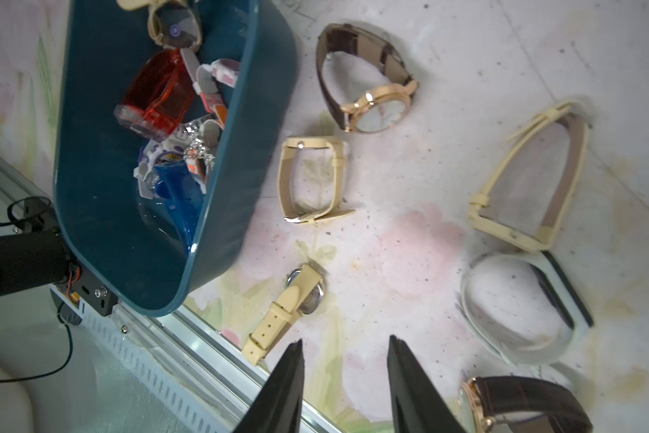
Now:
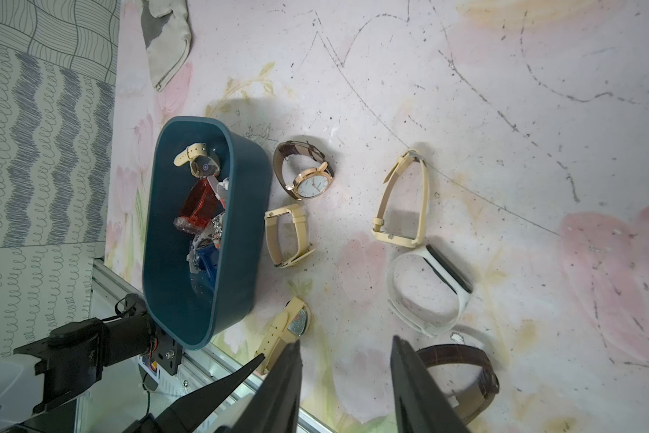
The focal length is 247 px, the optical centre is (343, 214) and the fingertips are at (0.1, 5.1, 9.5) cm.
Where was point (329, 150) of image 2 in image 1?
[412, 62]
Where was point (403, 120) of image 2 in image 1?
[559, 47]
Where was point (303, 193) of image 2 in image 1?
[361, 124]
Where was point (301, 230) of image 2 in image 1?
[339, 180]
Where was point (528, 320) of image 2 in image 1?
[641, 370]
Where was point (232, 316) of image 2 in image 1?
[209, 273]
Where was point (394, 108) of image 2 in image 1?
[549, 22]
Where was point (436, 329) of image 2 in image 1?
[512, 354]
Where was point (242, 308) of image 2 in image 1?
[223, 264]
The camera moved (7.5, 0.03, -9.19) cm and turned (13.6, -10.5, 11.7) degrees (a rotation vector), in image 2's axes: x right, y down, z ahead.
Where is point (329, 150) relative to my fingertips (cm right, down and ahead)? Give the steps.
Match in image 1: (412, 62)
Lens distortion: small
Corrected for the turn = (412, 62) rotated by (-13.6, 10.5, -11.7) degrees = (427, 114)
Shift in x = 427 - 329 = 98 px
Pixels from centre = 427 - 343 = 84 px
Depth = (focal length × move right - pixels from centre × move ahead) / shift = (247 × 7.5 - 84 × (-9.19)) / 98 = (1852.5 - (-771.96)) / 98 = 2624.46 / 98 = 26.8 cm
Right of the camera ≈ -1.5 cm
Down from the camera ≈ -6.5 cm
From the fingertips = (right, down, depth) - fingertips = (-1.5, -6.5, 26.8) - (0.1, 5.1, 9.5) = (-1.6, -11.6, 17.3) cm
Would the fingertips close on that exact spot? no
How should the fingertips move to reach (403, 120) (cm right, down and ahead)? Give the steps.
Match in image 1: (559, 47)
Lens distortion: small
Corrected for the turn = (559, 47) rotated by (-13.6, 10.5, -11.7) degrees = (574, 58)
Shift in x = 574 - 403 = 171 px
Pixels from centre = 574 - 343 = 231 px
Depth = (focal length × move right - pixels from centre × move ahead) / shift = (247 × 7.5 - 231 × (-9.19)) / 171 = (1852.5 - (-2122.89)) / 171 = 3975.39 / 171 = 23.2 cm
Right of the camera ≈ 5.7 cm
Down from the camera ≈ -8.3 cm
From the fingertips = (right, down, depth) - fingertips = (5.7, -8.3, 23.2) - (0.1, 5.1, 9.5) = (5.6, -13.4, 13.7) cm
Would the fingertips close on that exact spot? no
